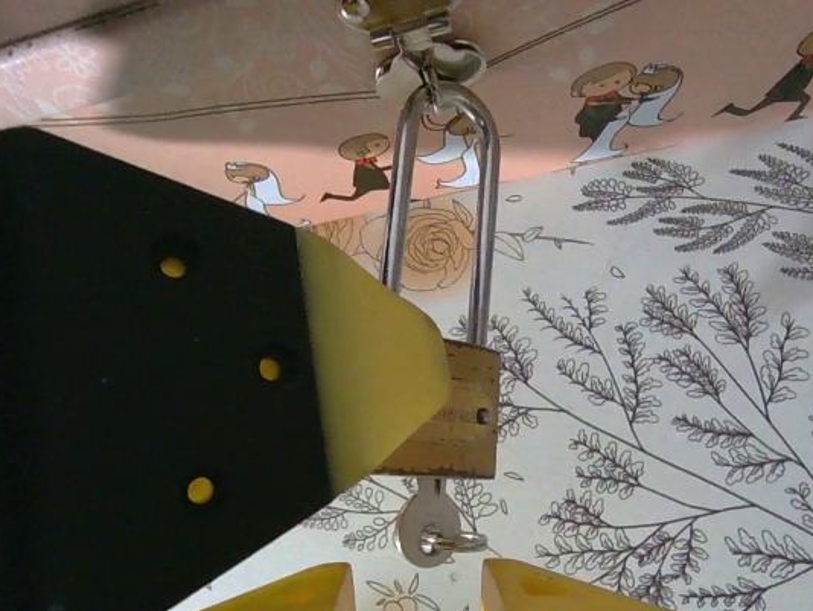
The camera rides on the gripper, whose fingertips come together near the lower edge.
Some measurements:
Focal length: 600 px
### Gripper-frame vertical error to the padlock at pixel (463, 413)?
up 1.8 cm

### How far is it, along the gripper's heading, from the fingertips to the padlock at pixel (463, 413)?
2.6 cm

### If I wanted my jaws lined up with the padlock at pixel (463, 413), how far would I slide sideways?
right 0.9 cm

